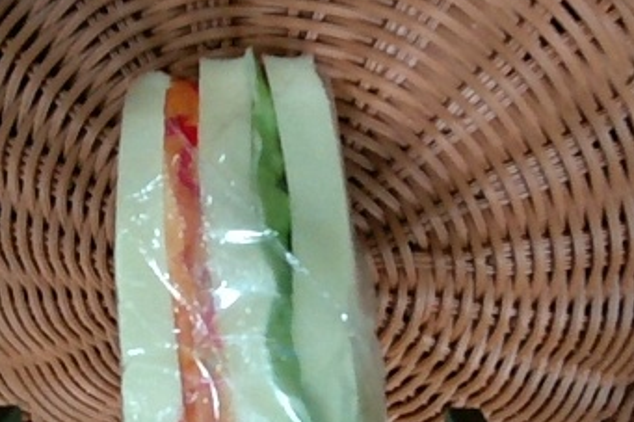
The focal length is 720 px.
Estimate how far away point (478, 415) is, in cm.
14.2
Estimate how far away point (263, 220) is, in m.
0.149
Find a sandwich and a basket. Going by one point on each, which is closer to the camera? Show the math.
Sandwich: pixel (251, 367), depth ~ 13.8 cm
Basket: pixel (586, 103), depth ~ 17.4 cm
Comparison: 13.8 < 17.4
Answer: sandwich
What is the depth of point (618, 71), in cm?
17.2
